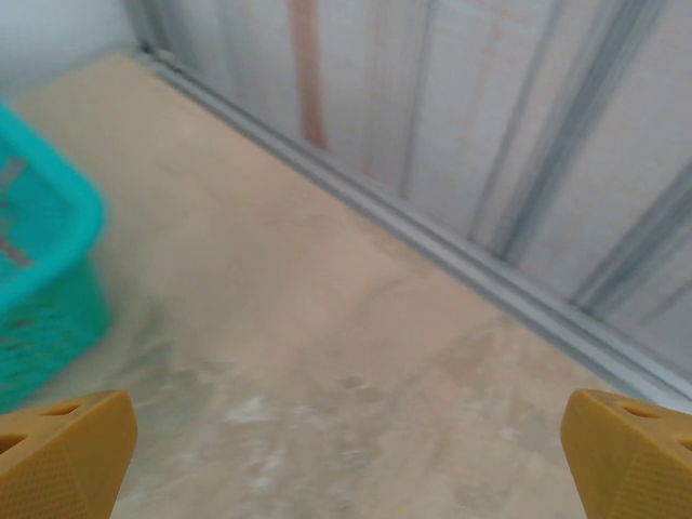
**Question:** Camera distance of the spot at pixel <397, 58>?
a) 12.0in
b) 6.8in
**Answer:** a

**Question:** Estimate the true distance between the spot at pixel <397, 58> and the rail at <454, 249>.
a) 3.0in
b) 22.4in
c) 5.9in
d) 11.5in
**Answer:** c

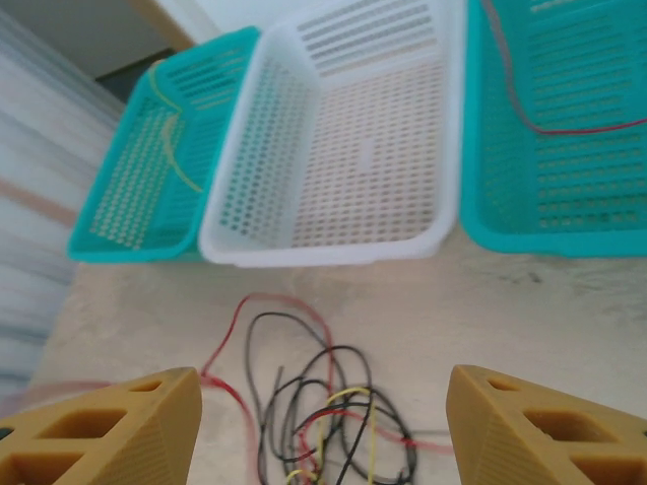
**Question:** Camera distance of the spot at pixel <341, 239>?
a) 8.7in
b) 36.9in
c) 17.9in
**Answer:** c

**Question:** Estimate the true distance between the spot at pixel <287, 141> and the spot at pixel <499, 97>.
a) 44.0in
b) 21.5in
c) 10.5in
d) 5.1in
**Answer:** c

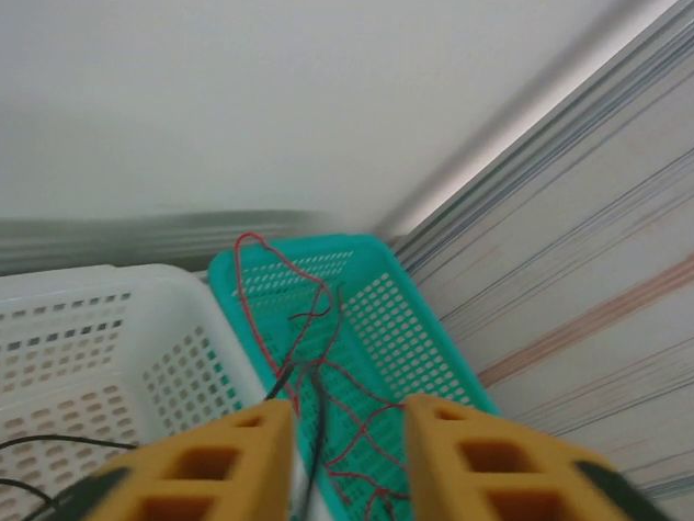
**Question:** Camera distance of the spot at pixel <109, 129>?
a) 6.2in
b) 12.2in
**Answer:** b

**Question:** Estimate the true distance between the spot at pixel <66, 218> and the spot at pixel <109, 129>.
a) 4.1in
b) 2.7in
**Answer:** a

